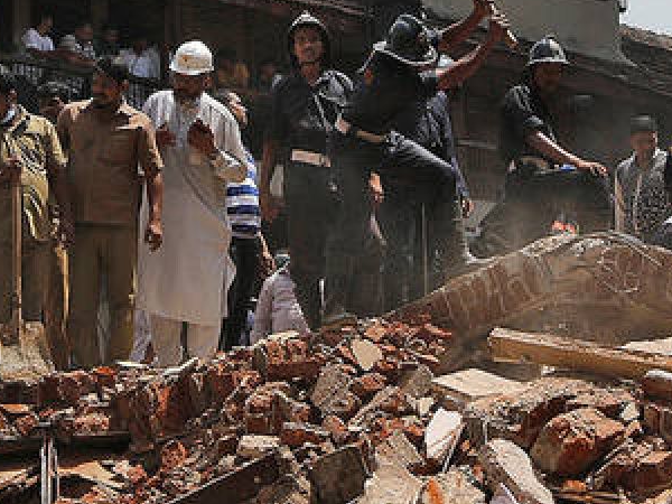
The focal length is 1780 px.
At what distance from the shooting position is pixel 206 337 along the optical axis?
11784mm

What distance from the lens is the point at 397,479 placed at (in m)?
8.49

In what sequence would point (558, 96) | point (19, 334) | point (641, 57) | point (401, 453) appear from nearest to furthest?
point (401, 453) → point (19, 334) → point (558, 96) → point (641, 57)

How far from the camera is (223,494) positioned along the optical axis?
8.95 metres

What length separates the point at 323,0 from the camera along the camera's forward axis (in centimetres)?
2559

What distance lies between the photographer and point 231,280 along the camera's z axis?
1289 centimetres

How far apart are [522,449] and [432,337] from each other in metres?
1.61

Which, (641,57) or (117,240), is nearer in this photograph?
(117,240)

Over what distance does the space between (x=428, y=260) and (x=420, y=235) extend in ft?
0.56

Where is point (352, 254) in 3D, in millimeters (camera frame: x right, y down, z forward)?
(109, 19, 11894)

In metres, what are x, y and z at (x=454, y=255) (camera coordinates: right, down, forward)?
(0.77, 0.03, 11.57)

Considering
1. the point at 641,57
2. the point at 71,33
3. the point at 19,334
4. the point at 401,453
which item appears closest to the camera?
the point at 401,453

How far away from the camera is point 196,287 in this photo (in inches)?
462

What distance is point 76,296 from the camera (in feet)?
37.4

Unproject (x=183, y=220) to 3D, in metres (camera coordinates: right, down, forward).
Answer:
(-1.00, -0.21, 11.68)

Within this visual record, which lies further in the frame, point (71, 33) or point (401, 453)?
point (71, 33)

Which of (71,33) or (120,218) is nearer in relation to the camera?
(120,218)

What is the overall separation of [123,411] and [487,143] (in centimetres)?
1906

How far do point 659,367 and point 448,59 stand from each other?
4009 mm

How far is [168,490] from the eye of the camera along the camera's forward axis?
363 inches

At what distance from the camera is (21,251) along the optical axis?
36.3ft

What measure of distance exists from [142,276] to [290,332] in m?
1.27

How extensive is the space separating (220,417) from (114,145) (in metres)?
2.31
